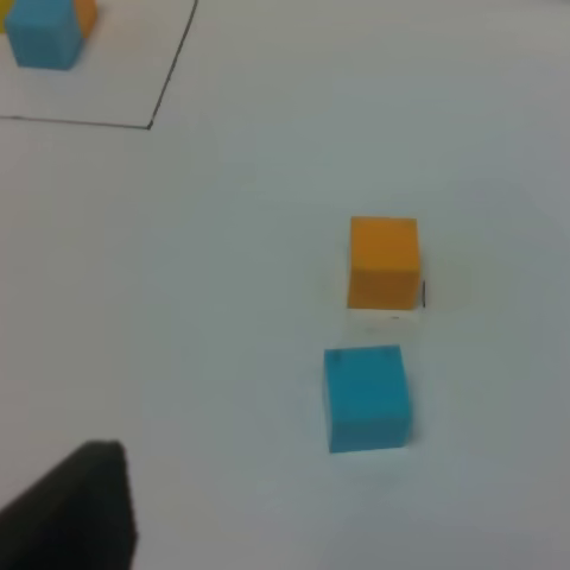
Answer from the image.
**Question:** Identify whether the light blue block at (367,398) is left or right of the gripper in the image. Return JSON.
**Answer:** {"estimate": "right"}

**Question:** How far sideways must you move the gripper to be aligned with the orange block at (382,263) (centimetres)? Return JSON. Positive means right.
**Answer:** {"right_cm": 2.7}

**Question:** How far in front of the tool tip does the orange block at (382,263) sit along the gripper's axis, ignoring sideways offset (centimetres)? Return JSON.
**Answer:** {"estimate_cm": 28.4}

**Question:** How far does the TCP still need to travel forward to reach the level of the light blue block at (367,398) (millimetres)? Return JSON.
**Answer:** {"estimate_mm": 211}

